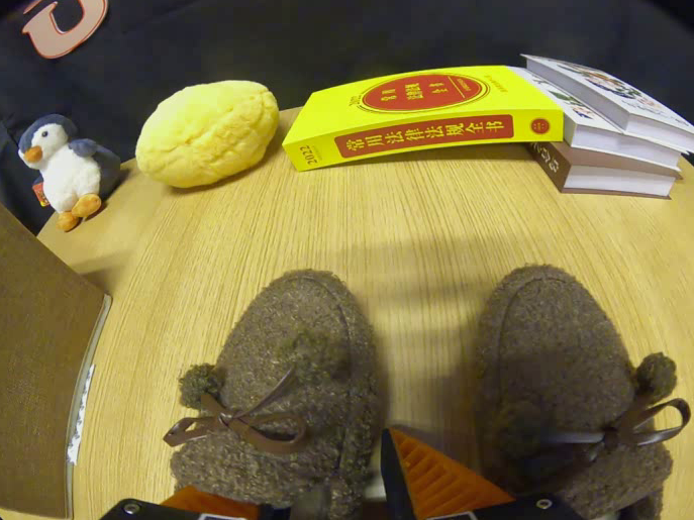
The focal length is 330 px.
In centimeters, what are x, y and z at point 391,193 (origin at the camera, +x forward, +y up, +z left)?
(28.0, 6.7, -3.8)

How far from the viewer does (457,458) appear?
13.5 centimetres

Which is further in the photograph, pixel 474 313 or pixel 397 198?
pixel 397 198

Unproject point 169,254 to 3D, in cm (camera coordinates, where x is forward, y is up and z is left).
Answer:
(28.8, 1.0, 17.0)

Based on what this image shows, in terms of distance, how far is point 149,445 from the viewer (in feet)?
0.532

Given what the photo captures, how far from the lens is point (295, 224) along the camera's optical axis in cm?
27.7

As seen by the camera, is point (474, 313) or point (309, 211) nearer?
point (474, 313)

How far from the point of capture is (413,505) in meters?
0.070

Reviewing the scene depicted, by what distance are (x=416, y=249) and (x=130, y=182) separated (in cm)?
45.3

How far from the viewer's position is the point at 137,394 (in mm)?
191

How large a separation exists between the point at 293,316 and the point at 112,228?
352 mm

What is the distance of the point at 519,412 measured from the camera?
10.1 cm

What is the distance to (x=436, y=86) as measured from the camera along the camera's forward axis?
11.97 inches

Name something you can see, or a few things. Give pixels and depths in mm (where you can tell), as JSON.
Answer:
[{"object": "yellow book", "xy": [426, 112], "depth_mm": 262}, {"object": "round wooden table", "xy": [430, 220], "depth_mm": 251}, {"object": "toy penguin", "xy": [67, 168]}, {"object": "yellow bun-shaped cushion", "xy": [208, 130], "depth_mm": 284}]

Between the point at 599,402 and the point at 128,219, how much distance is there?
0.478 metres

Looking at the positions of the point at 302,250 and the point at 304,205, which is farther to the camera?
the point at 304,205

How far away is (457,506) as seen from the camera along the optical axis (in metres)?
0.067

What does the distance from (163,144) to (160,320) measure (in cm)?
20.1
